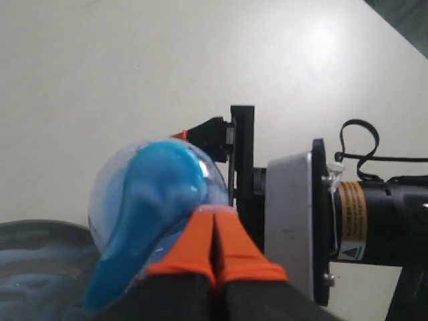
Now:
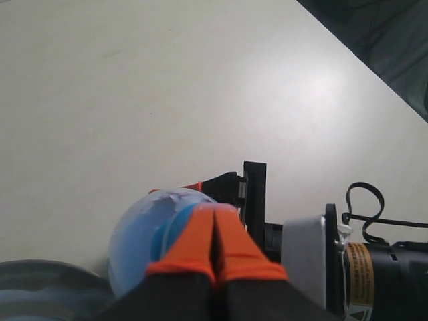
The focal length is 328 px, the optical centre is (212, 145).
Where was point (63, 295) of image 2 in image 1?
[64, 252]
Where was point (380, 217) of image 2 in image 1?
[374, 154]
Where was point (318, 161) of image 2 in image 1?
[311, 104]
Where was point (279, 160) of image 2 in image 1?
[271, 106]
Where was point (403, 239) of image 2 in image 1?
[399, 174]
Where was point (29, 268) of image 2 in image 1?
[27, 229]
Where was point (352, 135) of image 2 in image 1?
[344, 75]
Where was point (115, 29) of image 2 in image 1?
out of view
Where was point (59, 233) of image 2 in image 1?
[52, 194]
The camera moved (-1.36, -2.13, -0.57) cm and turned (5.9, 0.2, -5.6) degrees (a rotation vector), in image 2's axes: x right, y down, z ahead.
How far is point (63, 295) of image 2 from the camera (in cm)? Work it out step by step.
In image 1: (64, 252)
Lens distortion: small
Corrected for the turn = (64, 252) rotated by (-5.9, -0.2, 5.6) degrees = (45, 275)
Disparity in y = 275 - 295 = -20 px
Pixels from centre = 275 - 145 = 130 px
Depth = (focal length * move down - pixels from centre * move ahead) / disparity = (328 * (-2.13) - 130 * (-0.57)) / (-20) = (-698.64 - (-74.1)) / (-20) = -624.54 / (-20) = 31.2 cm
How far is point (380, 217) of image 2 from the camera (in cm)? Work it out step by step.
In image 1: (374, 154)
Lens distortion: small
Corrected for the turn = (374, 154) rotated by (-5.9, -0.2, 5.6) degrees = (371, 204)
Disparity in y = 204 - 217 = -13 px
Pixels from centre = 204 - 145 = 59 px
Depth = (focal length * move down - pixels from centre * move ahead) / disparity = (328 * (-2.13) - 59 * (-0.57)) / (-13) = (-698.64 - (-33.63)) / (-13) = -665.01 / (-13) = 51.2 cm
